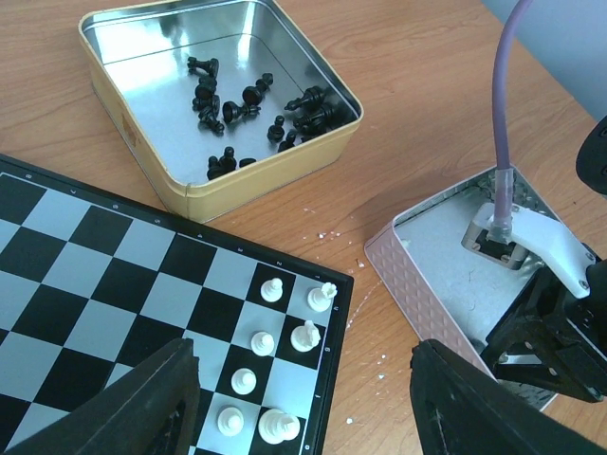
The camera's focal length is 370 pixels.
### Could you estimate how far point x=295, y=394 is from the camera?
9.7 inches

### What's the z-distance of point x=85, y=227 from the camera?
10.2 inches

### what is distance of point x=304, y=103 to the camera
14.5 inches

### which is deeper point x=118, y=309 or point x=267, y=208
Point x=267, y=208

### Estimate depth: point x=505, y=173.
8.7 inches

